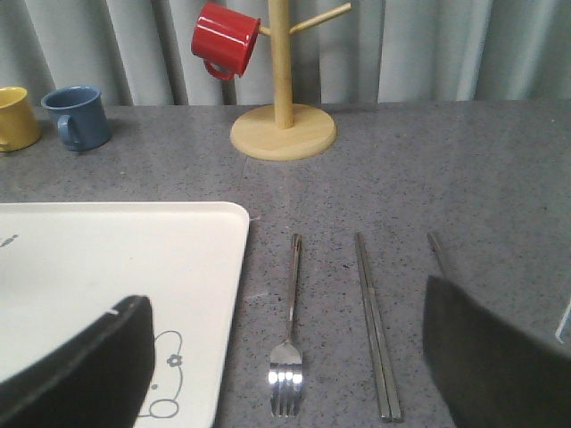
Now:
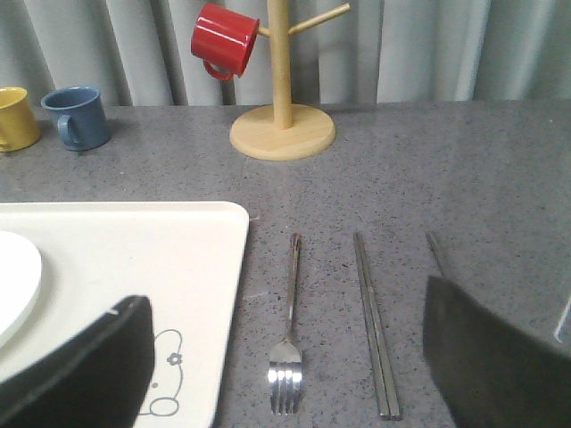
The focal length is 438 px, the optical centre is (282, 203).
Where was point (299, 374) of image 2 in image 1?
[299, 376]
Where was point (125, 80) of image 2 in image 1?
[125, 80]
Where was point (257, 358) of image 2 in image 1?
[257, 359]
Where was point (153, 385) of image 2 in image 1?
[152, 387]
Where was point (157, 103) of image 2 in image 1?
[157, 103]
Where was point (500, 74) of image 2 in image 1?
[501, 74]
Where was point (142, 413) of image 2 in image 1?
[142, 415]
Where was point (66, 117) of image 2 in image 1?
[66, 117]
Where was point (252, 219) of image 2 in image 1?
[252, 220]
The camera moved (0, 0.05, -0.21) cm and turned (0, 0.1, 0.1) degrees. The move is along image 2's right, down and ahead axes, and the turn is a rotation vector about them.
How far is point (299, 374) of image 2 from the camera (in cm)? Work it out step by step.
Same point in image 1: (299, 376)
Lens distortion: small
Corrected for the turn = (299, 376) rotated by (0, -0.1, -0.1) degrees = (299, 376)
Shift in y = 376 - 374 = 2 px, too small to triangulate
Estimated depth ≈ 32.5 cm
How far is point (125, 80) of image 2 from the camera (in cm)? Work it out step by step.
Same point in image 1: (125, 80)
Lens distortion: small
Corrected for the turn = (125, 80) rotated by (0, -0.1, -0.1) degrees = (124, 80)
Shift in x = 124 - 125 = -1 px, too small to triangulate
Estimated depth ≈ 72.1 cm
